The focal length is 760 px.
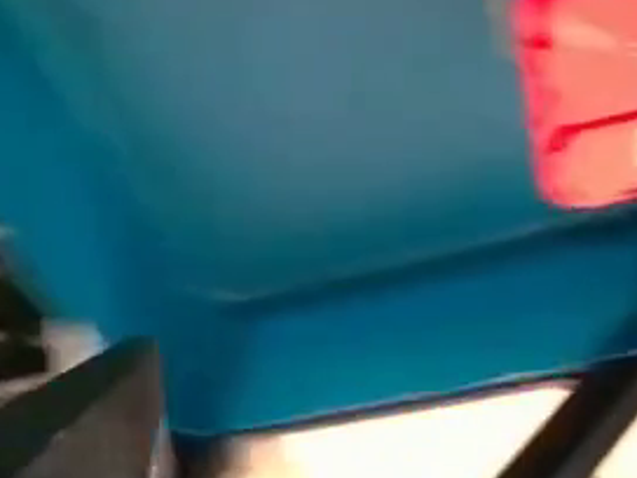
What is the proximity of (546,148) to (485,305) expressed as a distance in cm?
11.4

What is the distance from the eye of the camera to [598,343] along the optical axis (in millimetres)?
259

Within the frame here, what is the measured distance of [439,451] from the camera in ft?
1.295

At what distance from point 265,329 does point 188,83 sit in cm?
10.8

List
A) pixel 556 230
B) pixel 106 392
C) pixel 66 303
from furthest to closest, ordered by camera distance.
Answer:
pixel 556 230, pixel 66 303, pixel 106 392

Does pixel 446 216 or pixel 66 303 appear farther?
pixel 446 216

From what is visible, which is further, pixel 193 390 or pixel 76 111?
pixel 193 390

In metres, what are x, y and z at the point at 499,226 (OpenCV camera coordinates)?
(0.072, -0.005, 0.297)

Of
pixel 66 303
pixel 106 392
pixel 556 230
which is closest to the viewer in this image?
pixel 106 392

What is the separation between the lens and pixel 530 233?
0.296 metres

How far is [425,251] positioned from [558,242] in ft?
0.174

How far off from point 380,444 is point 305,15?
234 millimetres

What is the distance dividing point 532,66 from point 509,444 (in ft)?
0.856

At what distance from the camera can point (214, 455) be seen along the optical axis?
0.295 metres

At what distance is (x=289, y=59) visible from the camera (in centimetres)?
26.1

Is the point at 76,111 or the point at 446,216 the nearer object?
the point at 76,111

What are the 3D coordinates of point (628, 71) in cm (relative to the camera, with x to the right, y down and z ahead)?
(6.9, -3.7, 16.6)

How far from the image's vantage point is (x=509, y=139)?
272mm

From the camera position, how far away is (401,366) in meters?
0.286

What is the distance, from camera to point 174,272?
31.4 cm

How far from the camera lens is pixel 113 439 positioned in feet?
0.289

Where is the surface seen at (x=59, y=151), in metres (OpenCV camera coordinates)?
(-0.087, -0.030, 0.264)

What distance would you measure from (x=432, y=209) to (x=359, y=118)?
49 mm
